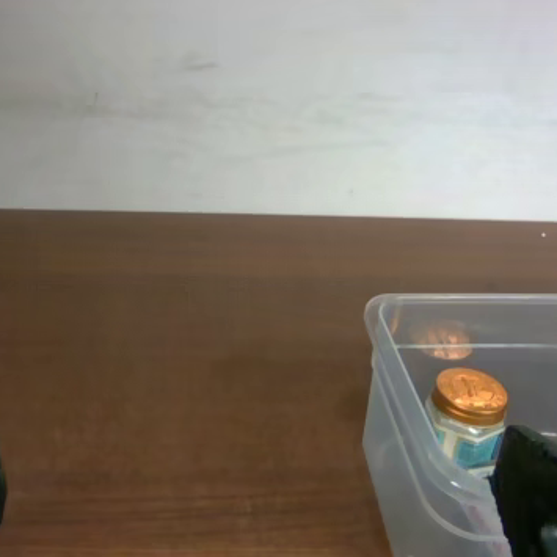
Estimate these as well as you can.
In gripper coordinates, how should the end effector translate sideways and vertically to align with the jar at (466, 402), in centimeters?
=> Right: 11.3 cm and down: 10.6 cm.
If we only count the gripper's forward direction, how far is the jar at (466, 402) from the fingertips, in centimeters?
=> 14.1 cm.
